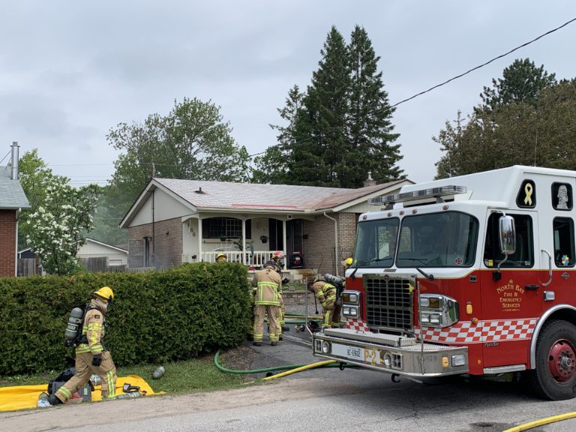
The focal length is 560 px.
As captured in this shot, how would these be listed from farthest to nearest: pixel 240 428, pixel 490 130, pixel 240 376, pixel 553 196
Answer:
pixel 490 130 → pixel 240 376 → pixel 553 196 → pixel 240 428

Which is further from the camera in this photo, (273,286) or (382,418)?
(273,286)

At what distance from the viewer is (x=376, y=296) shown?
6781 millimetres

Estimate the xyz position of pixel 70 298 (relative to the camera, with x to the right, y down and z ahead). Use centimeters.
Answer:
(-361, 136, 921)

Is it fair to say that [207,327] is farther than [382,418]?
Yes

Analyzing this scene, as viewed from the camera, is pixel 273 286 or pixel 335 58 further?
pixel 335 58

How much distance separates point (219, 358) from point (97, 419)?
4.20 m

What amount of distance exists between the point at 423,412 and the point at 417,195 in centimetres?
252

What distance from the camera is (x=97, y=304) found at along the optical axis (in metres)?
7.56

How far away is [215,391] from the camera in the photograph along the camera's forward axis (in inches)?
297

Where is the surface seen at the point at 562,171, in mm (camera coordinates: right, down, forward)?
(3449, -560, 6973)

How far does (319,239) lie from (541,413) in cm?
1676

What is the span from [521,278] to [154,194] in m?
20.9

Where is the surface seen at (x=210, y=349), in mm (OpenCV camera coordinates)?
(-1478, 2534, 10578)

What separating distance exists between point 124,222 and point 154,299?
2014 cm

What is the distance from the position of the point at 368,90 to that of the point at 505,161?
2376cm

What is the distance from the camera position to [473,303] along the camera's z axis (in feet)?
19.6

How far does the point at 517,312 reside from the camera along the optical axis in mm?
6312

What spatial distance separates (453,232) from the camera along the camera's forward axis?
617 cm

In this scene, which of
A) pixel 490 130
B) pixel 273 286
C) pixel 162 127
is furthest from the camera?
pixel 162 127

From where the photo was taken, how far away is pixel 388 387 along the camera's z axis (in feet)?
24.8

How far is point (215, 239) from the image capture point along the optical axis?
22.2 metres

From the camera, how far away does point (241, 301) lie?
10820mm
